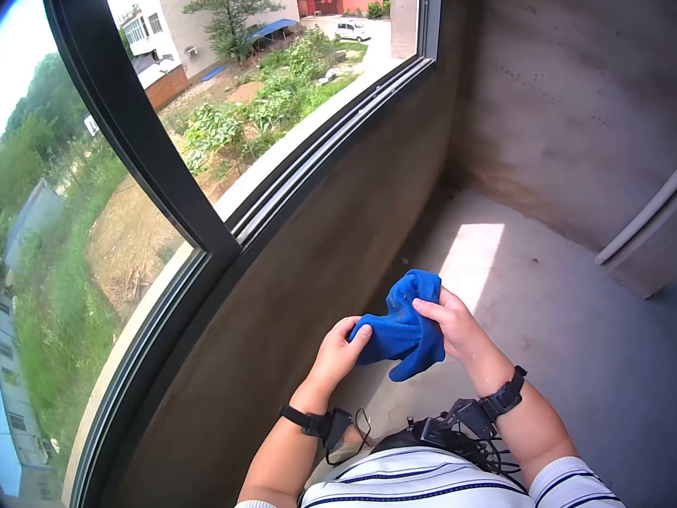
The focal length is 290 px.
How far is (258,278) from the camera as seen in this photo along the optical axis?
574mm

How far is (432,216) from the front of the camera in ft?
5.771

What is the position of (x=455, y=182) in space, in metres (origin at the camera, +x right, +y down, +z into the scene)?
(0.791, -0.495, 1.812)

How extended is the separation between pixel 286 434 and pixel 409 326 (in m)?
0.241

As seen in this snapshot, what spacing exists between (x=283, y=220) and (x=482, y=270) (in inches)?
53.77

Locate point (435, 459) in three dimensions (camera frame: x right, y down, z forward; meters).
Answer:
(0.136, 0.307, 0.328)

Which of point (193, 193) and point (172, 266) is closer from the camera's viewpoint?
point (193, 193)

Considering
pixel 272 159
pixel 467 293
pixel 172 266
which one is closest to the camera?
pixel 172 266

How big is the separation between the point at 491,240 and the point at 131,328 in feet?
6.024

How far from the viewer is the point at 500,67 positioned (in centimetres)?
103.1

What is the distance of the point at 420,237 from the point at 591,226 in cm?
119.3

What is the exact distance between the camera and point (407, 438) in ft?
1.376

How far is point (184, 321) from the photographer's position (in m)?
0.425

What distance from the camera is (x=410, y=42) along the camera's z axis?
852 millimetres

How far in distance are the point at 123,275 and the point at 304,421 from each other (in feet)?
35.567

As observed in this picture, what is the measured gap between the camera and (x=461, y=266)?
1541 mm

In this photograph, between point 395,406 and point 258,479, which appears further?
point 395,406

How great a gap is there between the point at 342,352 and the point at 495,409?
0.242 m

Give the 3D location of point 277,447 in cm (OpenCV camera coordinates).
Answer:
(-9.5, 27.5, 33.7)

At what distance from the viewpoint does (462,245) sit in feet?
5.303

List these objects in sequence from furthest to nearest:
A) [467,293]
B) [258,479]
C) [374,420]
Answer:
[467,293] → [374,420] → [258,479]

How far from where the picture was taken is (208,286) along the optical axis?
0.455m
